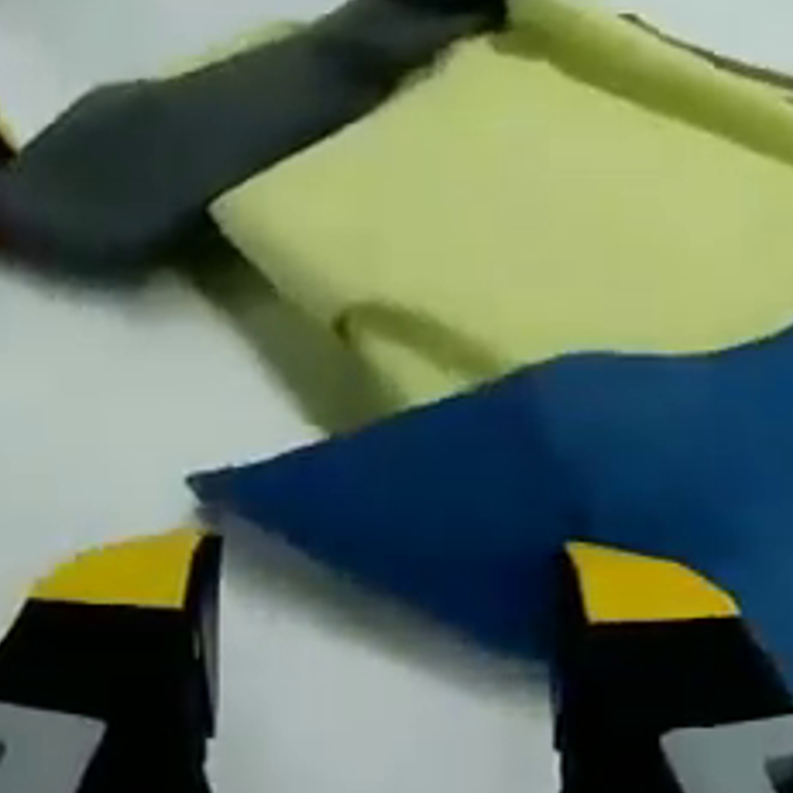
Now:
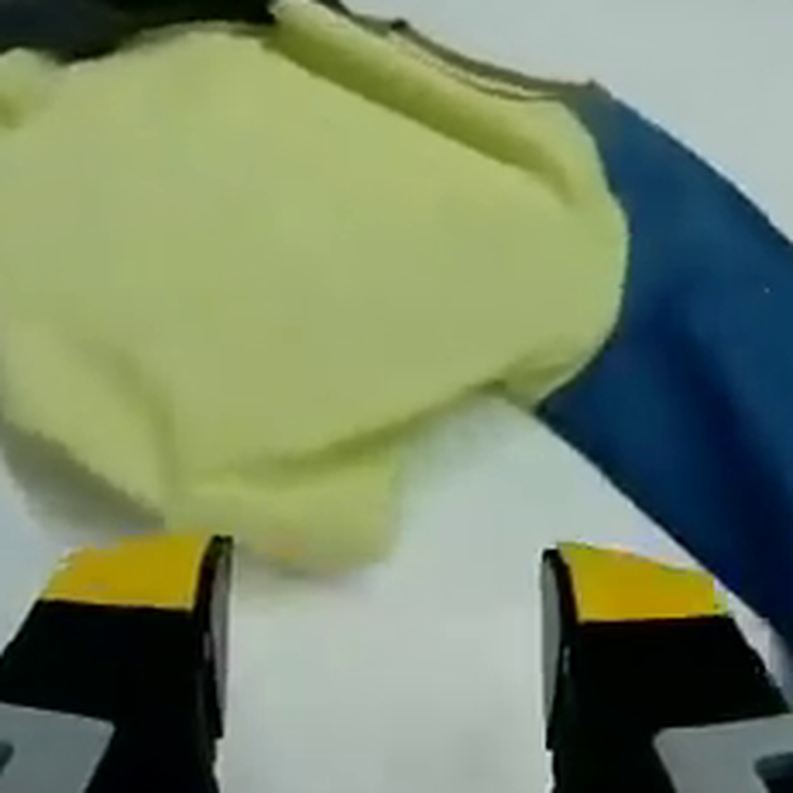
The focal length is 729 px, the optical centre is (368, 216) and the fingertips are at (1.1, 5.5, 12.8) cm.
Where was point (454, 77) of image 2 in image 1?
[735, 81]
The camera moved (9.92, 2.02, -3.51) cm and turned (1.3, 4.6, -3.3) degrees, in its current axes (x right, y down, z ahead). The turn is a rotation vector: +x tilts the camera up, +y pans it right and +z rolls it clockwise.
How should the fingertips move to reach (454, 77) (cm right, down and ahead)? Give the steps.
In image 1: (735, 81)
Lens distortion: too large to triangulate
Depth by eye ~ 32.8 cm
Right of the camera ~ 4.0 cm
Down from the camera ~ -6.4 cm
Offset = (right, down, depth) - fingertips = (4.0, -6.4, 32.8) - (1.1, 5.5, 12.8) = (2.9, -11.9, 20.0) cm
If I closed now, would that point be between the fingertips? no
